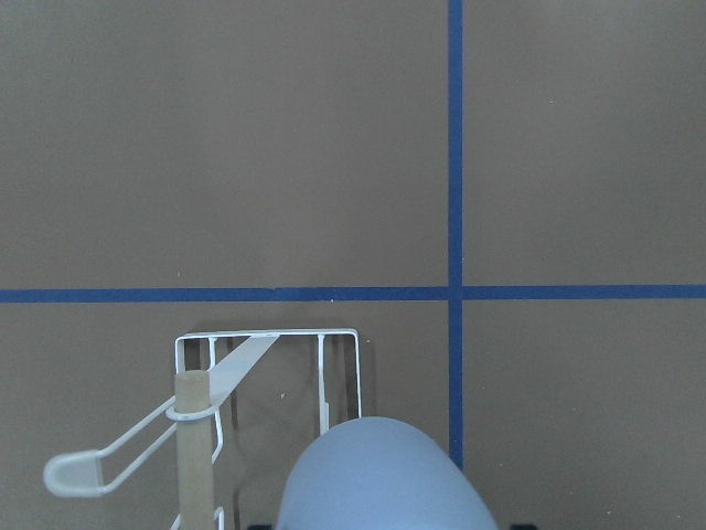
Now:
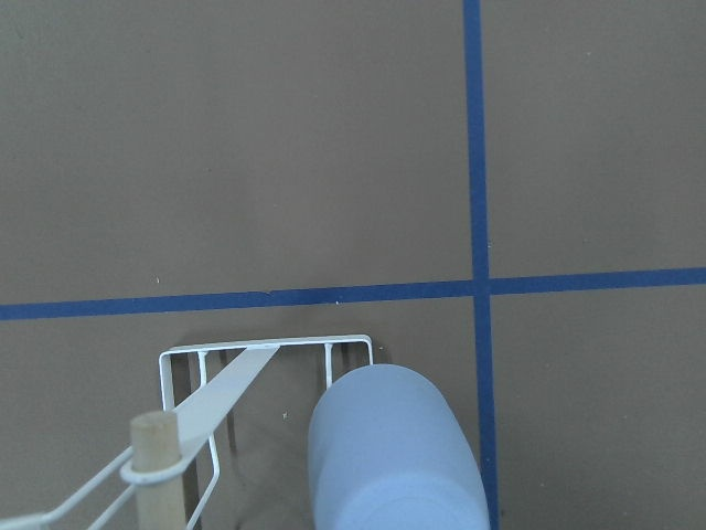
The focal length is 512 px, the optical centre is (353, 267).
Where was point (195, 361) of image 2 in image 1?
[206, 346]
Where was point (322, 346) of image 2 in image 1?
[316, 336]
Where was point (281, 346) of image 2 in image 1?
[281, 335]
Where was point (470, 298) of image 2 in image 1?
[445, 302]
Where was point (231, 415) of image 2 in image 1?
[234, 395]
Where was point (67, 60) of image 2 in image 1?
[108, 81]
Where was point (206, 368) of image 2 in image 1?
[216, 352]
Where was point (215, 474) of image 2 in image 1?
[218, 445]
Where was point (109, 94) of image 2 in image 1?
[143, 113]
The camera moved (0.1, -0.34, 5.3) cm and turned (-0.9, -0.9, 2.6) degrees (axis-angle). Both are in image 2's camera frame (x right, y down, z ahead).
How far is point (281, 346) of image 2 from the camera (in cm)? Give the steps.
Same point in image 1: (281, 335)
Lens distortion: small
Corrected for the turn = (281, 335) rotated by (0.9, 0.9, -2.6) degrees = (292, 330)
Shift in y = 330 - 346 = -16 px
Pixels from centre = 330 - 267 = 63 px
Depth = (focal length × move down - pixels from centre × move ahead) / shift = (512 × (-0.34) - 63 × 5.3) / (-16) = (-174.08 - 333.9) / (-16) = -507.98 / (-16) = 31.7 cm
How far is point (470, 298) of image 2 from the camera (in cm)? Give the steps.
Same point in image 1: (445, 302)
Lens distortion: small
Corrected for the turn = (445, 302) rotated by (0.9, 0.9, -2.6) degrees = (455, 290)
Shift in x = 455 - 470 = -15 px
Pixels from centre = 455 - 353 = 102 px
Depth = (focal length × move right - pixels from centre × move ahead) / shift = (512 × 0.1 - 102 × 5.3) / (-15) = (51.2 - 540.6) / (-15) = -489.4 / (-15) = 32.6 cm
